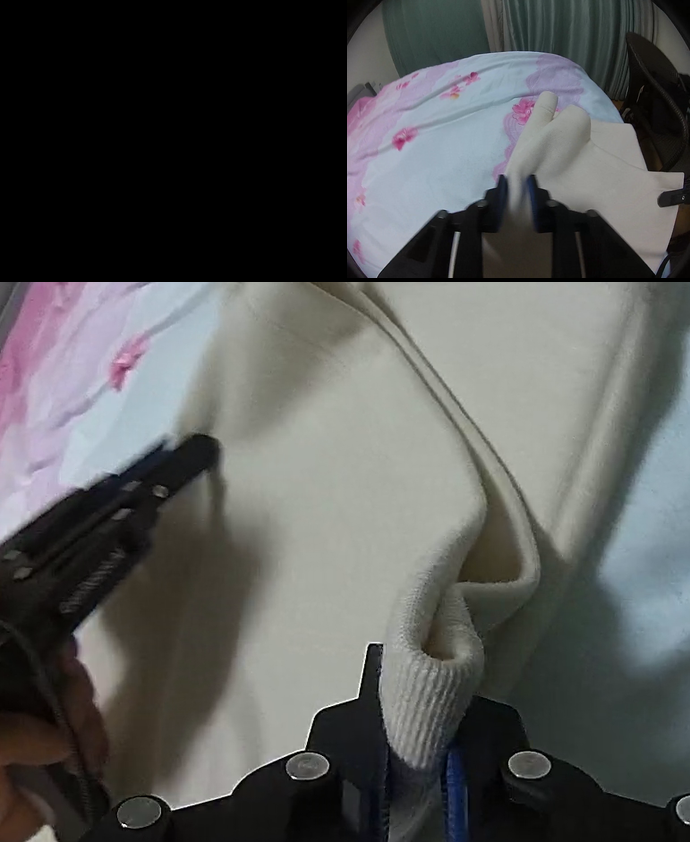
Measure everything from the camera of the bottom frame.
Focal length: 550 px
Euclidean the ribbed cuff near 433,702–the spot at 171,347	34.6 centimeters
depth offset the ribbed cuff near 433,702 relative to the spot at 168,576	-16.3 centimeters
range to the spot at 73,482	45.8 centimeters
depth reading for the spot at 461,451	14.5 centimeters
